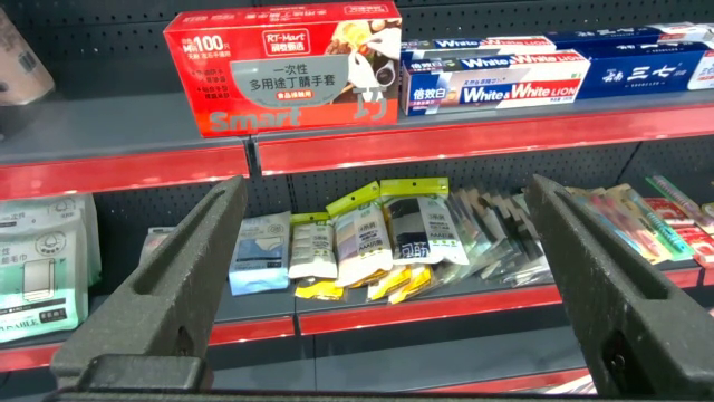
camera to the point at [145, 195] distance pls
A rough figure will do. About 32 inches.
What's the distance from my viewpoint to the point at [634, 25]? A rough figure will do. About 27 inches.
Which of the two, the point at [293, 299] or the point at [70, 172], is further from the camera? The point at [293, 299].
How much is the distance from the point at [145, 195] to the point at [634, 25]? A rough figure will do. About 41 inches.
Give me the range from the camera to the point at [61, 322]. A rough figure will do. About 28 inches.
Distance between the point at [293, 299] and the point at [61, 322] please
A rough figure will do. About 17 inches.
